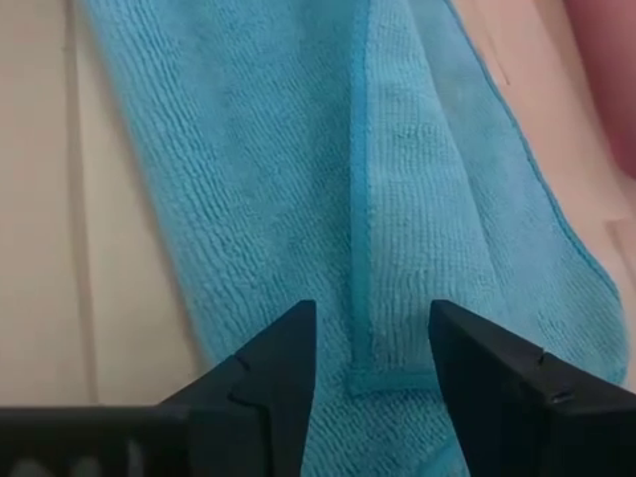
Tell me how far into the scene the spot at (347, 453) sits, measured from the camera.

~108 mm.

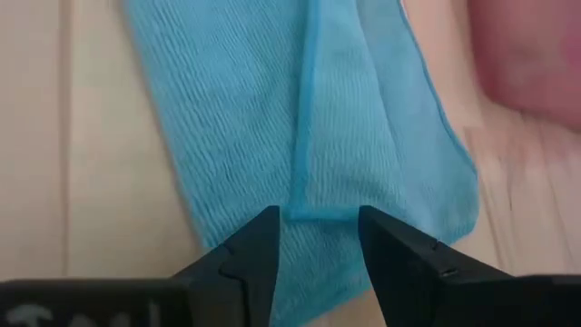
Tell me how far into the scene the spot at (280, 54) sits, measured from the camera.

~136 mm.

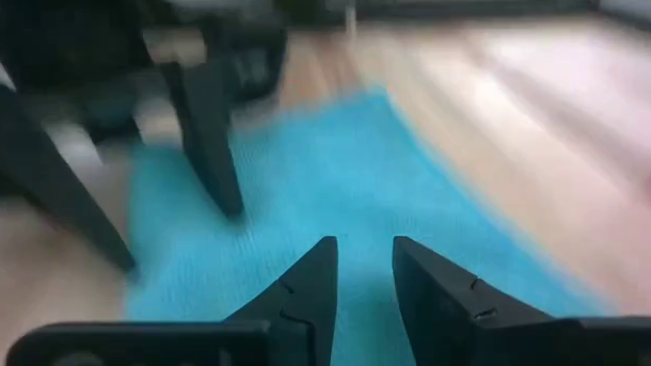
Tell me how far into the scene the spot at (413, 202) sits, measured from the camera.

~160 mm.

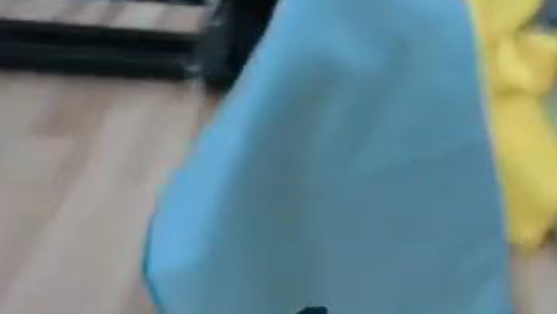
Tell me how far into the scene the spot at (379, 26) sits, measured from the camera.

~213 mm.

